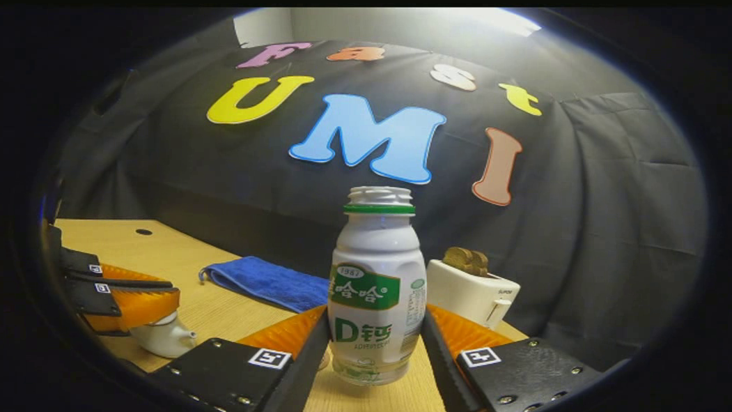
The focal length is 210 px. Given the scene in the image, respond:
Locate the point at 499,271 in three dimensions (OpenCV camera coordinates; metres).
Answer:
(0.393, 0.196, 0.488)

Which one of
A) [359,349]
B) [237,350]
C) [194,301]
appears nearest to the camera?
[237,350]

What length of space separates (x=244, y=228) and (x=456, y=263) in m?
0.524

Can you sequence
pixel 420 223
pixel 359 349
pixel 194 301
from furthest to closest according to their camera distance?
pixel 420 223 → pixel 194 301 → pixel 359 349

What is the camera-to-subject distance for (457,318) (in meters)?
0.105

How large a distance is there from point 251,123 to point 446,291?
707 millimetres

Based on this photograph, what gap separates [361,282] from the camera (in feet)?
0.320

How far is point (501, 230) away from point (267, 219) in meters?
0.635

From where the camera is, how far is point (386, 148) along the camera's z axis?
0.514 metres

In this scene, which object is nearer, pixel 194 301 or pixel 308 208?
pixel 194 301

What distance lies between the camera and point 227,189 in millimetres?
503

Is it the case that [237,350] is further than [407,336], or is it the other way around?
[407,336]

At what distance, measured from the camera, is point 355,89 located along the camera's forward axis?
53.3 centimetres

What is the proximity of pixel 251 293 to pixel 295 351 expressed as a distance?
0.895 ft

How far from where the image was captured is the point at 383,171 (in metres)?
0.509

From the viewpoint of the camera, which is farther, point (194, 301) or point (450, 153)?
point (450, 153)

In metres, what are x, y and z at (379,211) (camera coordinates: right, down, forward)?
(0.007, 0.003, 0.105)

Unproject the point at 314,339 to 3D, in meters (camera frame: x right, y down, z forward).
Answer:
(-0.027, 0.078, 0.087)

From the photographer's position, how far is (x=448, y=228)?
50.1 centimetres

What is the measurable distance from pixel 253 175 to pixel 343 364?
0.546 metres

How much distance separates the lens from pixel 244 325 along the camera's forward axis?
196mm

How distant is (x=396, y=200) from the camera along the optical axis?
0.360 feet

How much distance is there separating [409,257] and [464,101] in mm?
680
